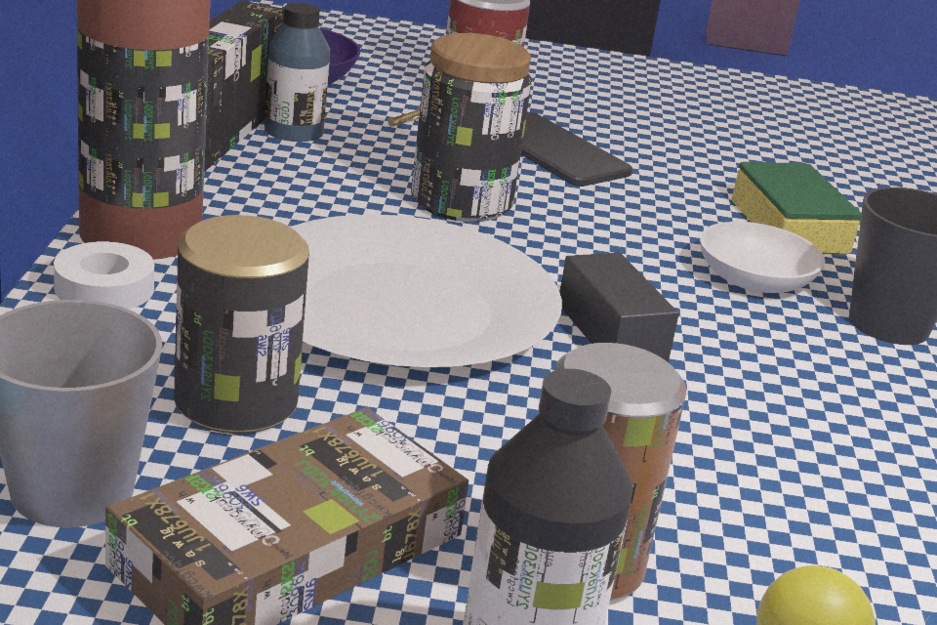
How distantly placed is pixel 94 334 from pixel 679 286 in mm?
476

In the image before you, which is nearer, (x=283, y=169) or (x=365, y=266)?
(x=365, y=266)

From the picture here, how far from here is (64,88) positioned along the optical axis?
3.238 meters

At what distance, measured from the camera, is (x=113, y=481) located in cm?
73.2

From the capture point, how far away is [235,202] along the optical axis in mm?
1107

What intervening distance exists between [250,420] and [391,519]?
0.467 ft

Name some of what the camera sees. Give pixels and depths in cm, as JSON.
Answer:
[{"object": "cup", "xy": [896, 266], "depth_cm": 99.8}, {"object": "bottle", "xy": [297, 76], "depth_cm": 120.1}]

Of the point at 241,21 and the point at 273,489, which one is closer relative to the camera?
the point at 273,489

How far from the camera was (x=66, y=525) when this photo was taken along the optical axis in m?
0.735

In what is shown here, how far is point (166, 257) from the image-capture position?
3.317 ft

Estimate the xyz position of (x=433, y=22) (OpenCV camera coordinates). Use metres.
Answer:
(-0.098, -0.820, 4.017)

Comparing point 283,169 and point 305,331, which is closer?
point 305,331

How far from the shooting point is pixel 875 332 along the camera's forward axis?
1033 mm

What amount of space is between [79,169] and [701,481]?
1.588ft

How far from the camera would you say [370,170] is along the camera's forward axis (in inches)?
47.03

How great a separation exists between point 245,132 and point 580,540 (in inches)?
27.68

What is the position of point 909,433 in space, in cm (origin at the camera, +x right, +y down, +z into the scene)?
(28.7, 7.8, 92.3)

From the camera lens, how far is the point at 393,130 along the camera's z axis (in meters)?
1.281
